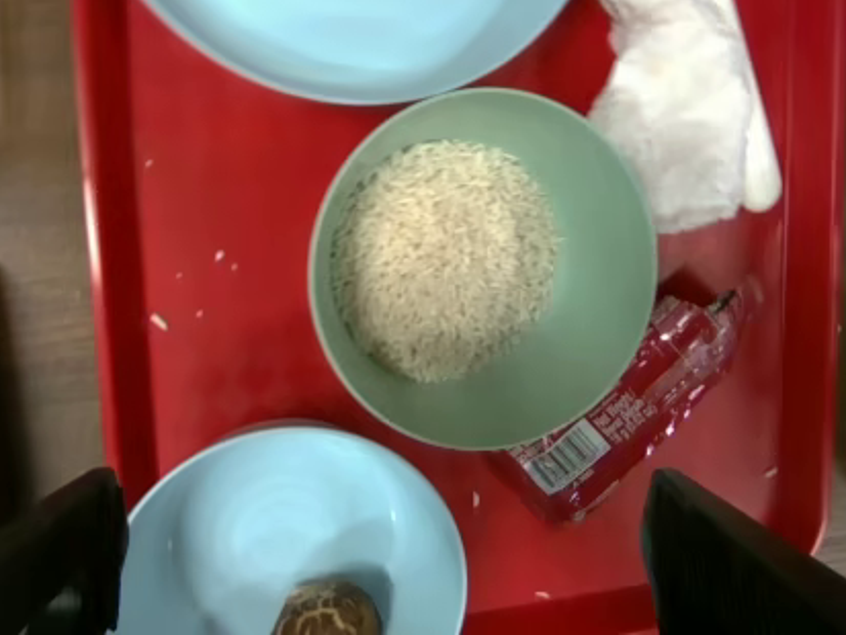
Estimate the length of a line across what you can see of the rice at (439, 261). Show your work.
True size: about 9.2 cm
Edge pixels: (359, 342), (527, 174)
Apparent size = sqrt((527 - 359)^2 + (342 - 174)^2) = 238 px
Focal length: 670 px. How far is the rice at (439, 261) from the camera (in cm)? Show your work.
Depth = focal length * true size / apparent size = 670 * 9.2 / 238 = 25.9 cm
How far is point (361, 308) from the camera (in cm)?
24.3
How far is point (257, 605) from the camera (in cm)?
25.7
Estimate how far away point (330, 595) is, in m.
0.24
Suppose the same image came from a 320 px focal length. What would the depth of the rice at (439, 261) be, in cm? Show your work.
Depth = focal length * true size / apparent size = 320 * 9.2 / 238 = 12.4 cm
